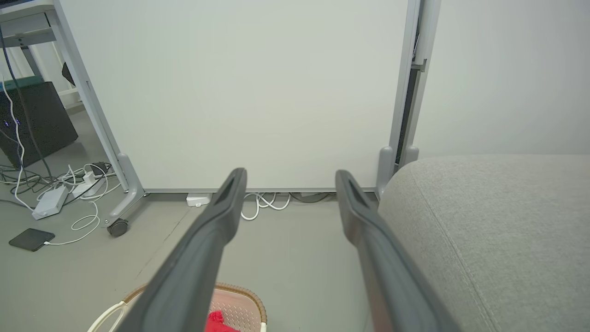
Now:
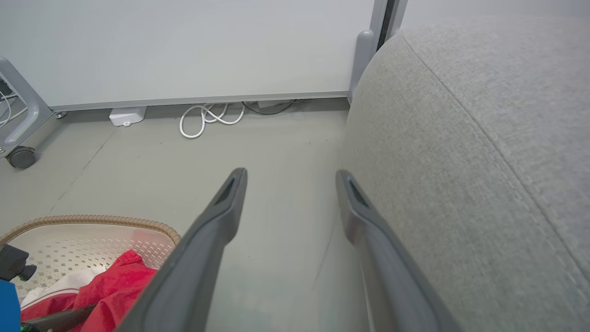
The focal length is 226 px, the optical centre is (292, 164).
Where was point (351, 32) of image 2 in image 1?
[374, 146]
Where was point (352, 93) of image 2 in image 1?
[379, 191]
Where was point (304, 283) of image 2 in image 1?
out of view
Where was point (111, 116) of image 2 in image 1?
[188, 198]
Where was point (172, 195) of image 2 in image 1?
[234, 268]
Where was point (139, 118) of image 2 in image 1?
[207, 201]
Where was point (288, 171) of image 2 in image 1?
[327, 253]
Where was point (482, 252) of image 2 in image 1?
[450, 307]
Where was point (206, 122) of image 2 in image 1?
[260, 207]
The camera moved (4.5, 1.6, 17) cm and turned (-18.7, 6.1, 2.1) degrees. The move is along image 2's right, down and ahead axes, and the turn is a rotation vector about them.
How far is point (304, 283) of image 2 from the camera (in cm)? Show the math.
In image 1: out of view, so can't triangulate
Depth by eye ≈ 39.0 cm
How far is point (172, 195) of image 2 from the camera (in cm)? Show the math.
In image 1: (234, 268)
Lens distortion: small
Without the rotation = (234, 268) rotated by (18.7, -6.1, -2.1) degrees = (216, 192)
Shift in x = 216 − 172 = 44 px
Pixels from centre = 216 − 292 = -76 px
Depth = (focal length × move right − pixels from centre × move ahead) ÷ shift = (226 × 4.5 − (-76) × 17) ÷ 44 = (1017 − (-1292)) ÷ 44 = 2309 ÷ 44 = 52.5 cm
